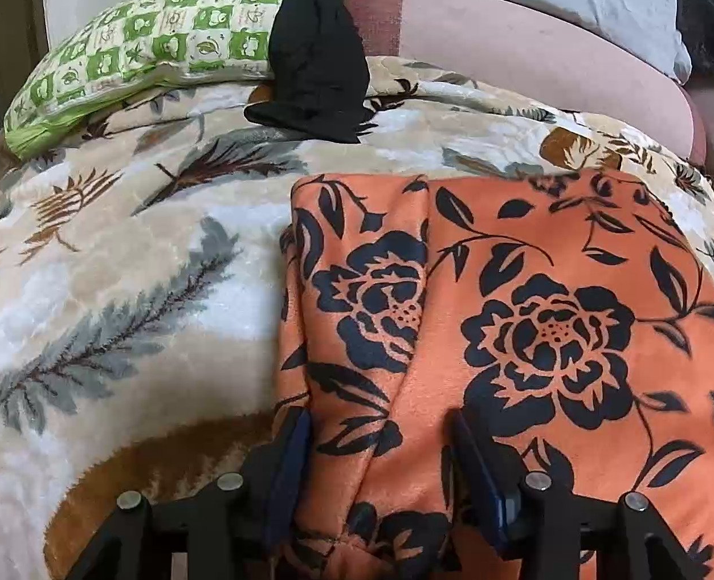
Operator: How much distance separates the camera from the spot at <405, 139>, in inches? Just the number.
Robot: 13.0
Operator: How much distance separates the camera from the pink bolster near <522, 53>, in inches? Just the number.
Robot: 16.5
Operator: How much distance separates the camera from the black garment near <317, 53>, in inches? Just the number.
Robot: 12.8
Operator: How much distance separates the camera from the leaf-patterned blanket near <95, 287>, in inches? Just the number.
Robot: 6.7
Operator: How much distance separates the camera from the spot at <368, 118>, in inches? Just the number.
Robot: 13.4
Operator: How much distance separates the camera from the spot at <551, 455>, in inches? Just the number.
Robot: 3.7
